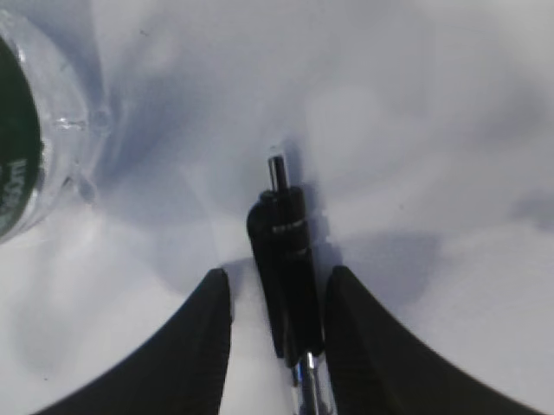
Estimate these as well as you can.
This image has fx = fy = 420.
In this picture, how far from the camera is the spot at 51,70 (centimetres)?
The depth is 9.6cm.
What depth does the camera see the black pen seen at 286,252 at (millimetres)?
Depth: 110mm.
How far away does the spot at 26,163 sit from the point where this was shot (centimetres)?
It's 8.3cm away.
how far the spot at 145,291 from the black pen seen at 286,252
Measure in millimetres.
roughly 46mm
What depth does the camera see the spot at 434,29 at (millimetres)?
I'd estimate 105mm.
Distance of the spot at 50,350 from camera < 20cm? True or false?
True
